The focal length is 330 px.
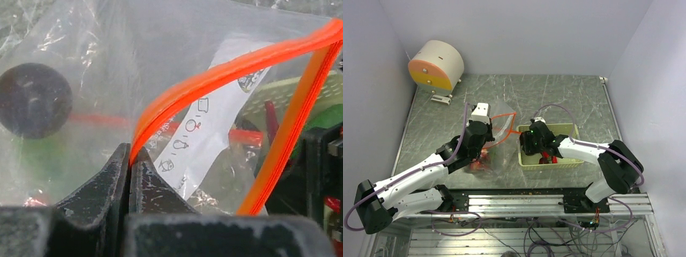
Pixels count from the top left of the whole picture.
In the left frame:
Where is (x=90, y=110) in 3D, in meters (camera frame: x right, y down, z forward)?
(-0.089, -0.019, 0.355)

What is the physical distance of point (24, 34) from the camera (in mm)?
394

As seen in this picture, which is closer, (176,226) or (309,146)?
(176,226)

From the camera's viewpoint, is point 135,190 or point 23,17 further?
point 23,17

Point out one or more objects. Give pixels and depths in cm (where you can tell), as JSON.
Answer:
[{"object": "clear zip-top bag", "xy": [123, 35]}, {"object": "dark round fruit", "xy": [32, 100], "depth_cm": 34.1}]

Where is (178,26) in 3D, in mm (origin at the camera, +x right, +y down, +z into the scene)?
(8, -133, 427)

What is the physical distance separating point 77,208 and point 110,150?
272 millimetres

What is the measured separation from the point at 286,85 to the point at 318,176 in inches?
5.01

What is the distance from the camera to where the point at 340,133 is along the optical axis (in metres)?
0.256

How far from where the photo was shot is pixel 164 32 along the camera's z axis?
0.417 metres

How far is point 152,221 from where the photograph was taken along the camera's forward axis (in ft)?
0.113

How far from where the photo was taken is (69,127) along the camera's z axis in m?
0.345

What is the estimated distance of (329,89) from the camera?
0.406 m

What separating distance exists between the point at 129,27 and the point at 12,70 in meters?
0.150

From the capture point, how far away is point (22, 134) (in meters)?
0.335

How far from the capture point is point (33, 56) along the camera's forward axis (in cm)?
38.8

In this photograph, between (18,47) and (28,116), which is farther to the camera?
(18,47)

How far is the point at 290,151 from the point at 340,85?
274mm
